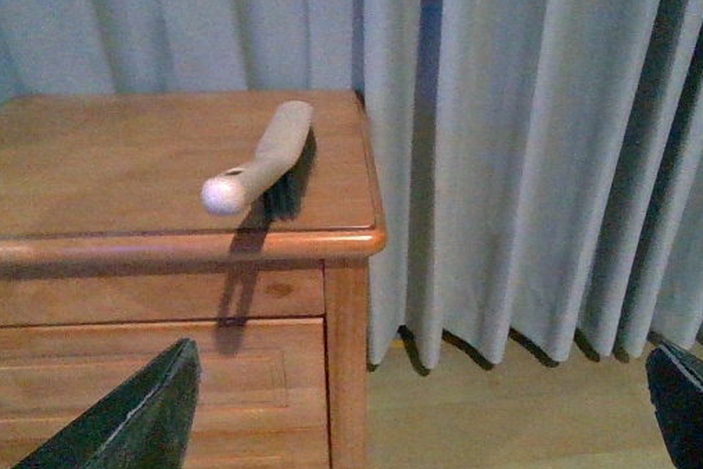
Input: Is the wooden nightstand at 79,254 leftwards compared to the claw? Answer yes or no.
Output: Yes
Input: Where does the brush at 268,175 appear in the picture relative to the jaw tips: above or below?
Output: Above
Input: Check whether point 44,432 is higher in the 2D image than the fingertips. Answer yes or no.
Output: No
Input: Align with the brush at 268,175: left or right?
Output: Left
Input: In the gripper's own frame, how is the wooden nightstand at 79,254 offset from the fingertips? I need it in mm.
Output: Left 237 mm, down 155 mm, forward 285 mm
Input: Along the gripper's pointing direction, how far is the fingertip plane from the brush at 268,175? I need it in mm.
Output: 307 mm
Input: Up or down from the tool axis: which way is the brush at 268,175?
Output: Down
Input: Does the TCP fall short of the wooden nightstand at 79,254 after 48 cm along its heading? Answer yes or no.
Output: No
